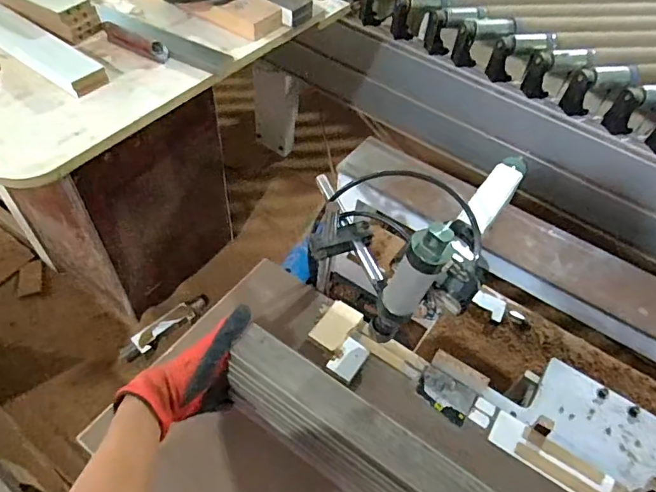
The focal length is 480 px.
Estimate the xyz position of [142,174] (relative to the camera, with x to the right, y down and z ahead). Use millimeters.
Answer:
(-498, -192, 1291)

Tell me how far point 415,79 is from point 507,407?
3.447 ft

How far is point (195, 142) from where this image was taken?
1.37 m

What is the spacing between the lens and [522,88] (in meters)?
1.29

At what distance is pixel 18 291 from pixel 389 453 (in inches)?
59.16

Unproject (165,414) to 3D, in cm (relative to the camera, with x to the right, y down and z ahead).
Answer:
(-16.0, 16.6, 47.4)

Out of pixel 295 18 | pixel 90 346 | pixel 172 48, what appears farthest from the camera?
pixel 90 346

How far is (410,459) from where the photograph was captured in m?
0.49

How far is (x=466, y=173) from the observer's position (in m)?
1.57

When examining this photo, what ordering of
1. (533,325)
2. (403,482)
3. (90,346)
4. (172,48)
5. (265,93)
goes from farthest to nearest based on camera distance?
1. (265,93)
2. (90,346)
3. (533,325)
4. (172,48)
5. (403,482)

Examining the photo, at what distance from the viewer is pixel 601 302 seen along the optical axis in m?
0.84

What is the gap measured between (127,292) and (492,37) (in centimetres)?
126.3

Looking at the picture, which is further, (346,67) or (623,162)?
(346,67)

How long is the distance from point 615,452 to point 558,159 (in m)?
0.88

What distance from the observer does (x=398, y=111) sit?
5.172ft

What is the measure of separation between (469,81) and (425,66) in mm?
142

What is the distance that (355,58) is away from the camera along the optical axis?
154.2 centimetres

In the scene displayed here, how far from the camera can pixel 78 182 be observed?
112.6 cm

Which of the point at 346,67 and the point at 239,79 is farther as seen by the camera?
the point at 239,79

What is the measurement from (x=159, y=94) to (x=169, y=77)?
2.02 inches

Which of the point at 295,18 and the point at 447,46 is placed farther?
the point at 447,46

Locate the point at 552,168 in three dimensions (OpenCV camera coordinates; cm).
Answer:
(64.7, -22.3, 138.6)

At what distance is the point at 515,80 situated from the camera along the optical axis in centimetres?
129.9
